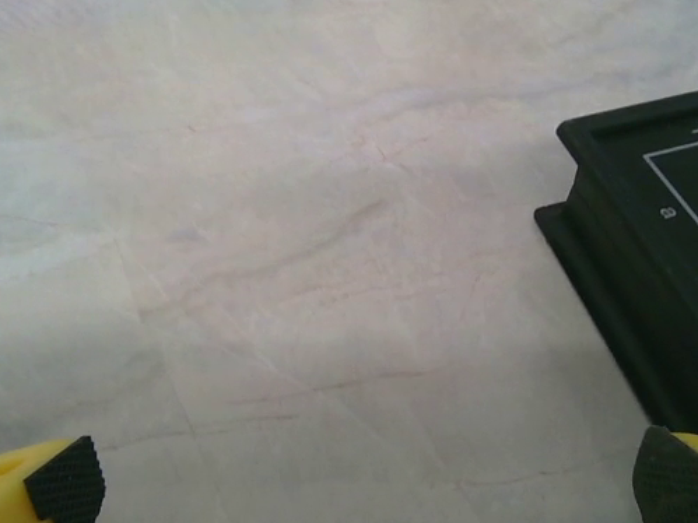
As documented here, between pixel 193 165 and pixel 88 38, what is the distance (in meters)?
0.127

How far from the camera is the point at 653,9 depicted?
0.874ft

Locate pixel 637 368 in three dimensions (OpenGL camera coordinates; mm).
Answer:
(82, -31, -154)

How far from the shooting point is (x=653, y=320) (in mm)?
146

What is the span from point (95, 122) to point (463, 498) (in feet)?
0.719

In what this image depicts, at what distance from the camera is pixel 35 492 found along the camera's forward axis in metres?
0.078

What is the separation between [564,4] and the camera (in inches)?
10.81

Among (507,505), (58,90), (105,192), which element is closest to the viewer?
(507,505)

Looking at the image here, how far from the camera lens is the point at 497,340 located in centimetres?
16.9

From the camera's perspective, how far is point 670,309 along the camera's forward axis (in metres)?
0.139

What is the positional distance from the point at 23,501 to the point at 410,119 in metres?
0.196

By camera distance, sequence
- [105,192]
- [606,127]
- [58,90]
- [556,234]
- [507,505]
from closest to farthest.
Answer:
[507,505] → [606,127] → [556,234] → [105,192] → [58,90]

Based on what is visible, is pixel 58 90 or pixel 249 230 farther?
pixel 58 90

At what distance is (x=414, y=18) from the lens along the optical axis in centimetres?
27.8

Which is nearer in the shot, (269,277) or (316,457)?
(316,457)

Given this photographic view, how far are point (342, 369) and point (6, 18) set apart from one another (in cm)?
29.5

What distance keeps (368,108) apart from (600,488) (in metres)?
0.170

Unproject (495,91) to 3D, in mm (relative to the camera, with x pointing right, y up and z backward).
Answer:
(65, 75, -239)

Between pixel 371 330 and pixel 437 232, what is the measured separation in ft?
0.149

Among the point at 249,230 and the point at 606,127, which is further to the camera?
the point at 249,230

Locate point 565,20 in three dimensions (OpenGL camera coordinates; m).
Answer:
(0.107, 0.119, -0.267)

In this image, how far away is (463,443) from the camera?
0.151m

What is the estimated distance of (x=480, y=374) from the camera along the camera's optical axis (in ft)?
0.534
